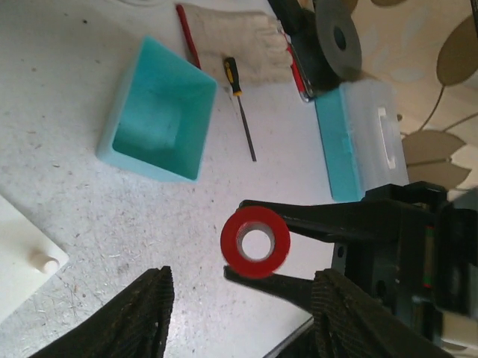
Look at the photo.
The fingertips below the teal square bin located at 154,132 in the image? Yes.
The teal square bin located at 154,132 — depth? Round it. 39 centimeters.
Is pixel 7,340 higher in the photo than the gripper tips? No.
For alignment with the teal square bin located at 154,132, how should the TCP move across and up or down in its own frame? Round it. Left by 12 centimeters; down by 4 centimeters.
